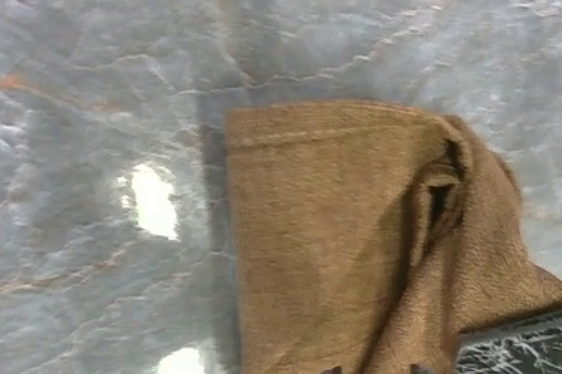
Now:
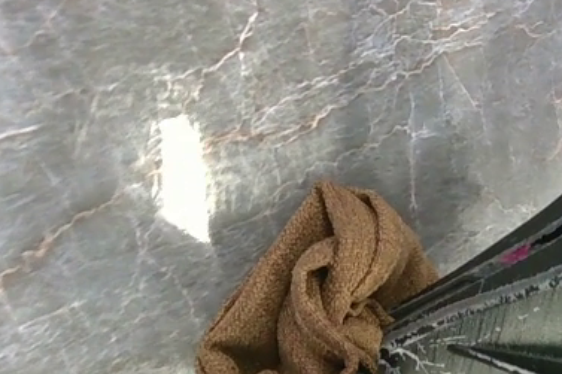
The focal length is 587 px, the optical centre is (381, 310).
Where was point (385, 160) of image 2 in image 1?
[202, 286]
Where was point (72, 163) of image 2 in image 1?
out of view
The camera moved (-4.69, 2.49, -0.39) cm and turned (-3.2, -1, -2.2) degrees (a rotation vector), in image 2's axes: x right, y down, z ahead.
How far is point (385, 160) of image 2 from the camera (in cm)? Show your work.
In image 1: (202, 286)
Lens distortion: small
Without the rotation = (202, 286) rotated by (3.2, 1, 2.2) degrees = (214, 247)
Shift in x = 214 - 385 = -171 px
Pixels from centre = 214 - 381 = -167 px
Depth = (focal length * move right - pixels from centre * move ahead) / shift = (587 * (-4.69) - (-167) * (-0.39)) / (-171) = (-2753.03 - 65.13) / (-171) = -2818.16 / (-171) = 16.5 cm
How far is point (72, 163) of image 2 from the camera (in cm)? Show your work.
In image 1: out of view, so can't triangulate
Depth ~ 12.2 cm
